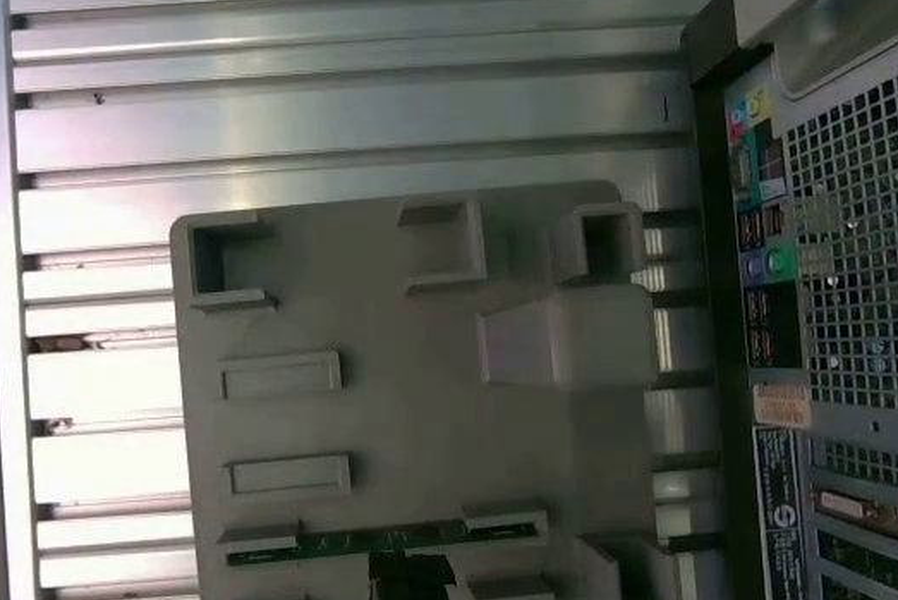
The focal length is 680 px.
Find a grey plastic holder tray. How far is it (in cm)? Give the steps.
Location: (351, 434)
Opposite edges: (187, 434), (643, 398)
Apparent span = √((643 − 187)² + (434 − 398)²) = 457 px
Actual span ≈ 21.5 cm
Distance = focal length × actual span / apparent span = 680 × 21.5 / 457 = 32.0 cm
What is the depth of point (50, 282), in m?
0.33
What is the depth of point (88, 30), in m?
0.33
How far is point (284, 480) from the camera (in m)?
0.31
